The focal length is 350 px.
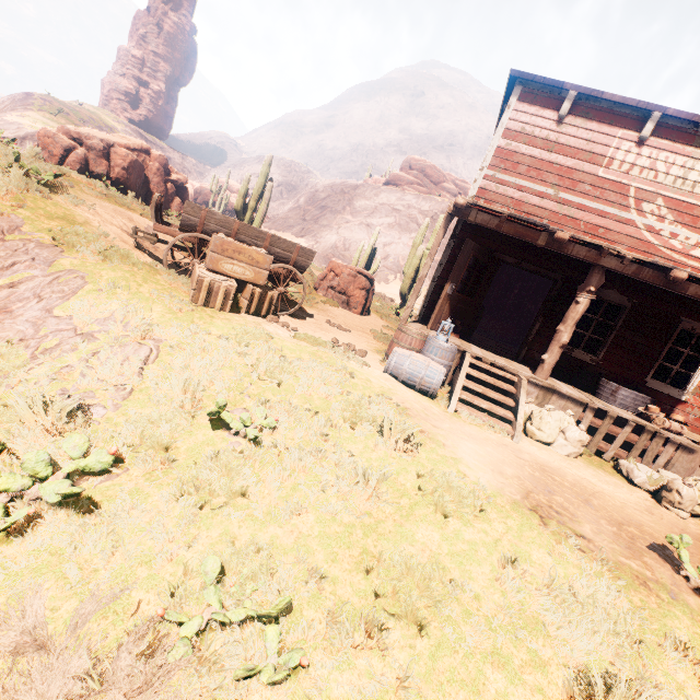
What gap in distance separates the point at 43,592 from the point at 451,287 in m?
7.83

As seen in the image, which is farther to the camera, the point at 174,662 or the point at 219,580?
the point at 219,580

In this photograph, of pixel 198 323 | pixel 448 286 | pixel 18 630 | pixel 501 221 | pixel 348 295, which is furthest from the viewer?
pixel 348 295

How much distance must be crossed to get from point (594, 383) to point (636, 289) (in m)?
2.39

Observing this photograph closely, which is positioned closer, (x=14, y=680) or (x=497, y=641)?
(x=14, y=680)

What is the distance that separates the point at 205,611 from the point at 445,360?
5.52 meters

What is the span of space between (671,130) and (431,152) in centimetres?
7839

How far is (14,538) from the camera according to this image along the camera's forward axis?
247 cm

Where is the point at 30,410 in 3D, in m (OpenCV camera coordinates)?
(-2.97, 0.56, 3.25)

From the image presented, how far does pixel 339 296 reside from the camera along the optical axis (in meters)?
12.4

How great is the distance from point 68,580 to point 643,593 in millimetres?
4954

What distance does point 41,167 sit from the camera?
7836mm

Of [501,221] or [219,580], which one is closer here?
[219,580]

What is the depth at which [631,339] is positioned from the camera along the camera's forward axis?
8312 mm

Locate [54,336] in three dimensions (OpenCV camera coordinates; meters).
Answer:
(-3.75, -0.17, 4.44)

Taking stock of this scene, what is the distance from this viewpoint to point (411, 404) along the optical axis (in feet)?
17.8

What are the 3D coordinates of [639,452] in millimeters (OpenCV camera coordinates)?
(5718, 2021, 6918)

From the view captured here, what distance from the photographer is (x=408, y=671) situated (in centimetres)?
221

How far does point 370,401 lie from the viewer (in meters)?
4.89

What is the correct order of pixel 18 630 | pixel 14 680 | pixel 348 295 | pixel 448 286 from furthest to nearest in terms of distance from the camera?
1. pixel 348 295
2. pixel 448 286
3. pixel 18 630
4. pixel 14 680

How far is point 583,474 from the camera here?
5.79 meters

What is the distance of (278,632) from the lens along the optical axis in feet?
7.48

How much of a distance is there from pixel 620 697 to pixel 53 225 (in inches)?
341
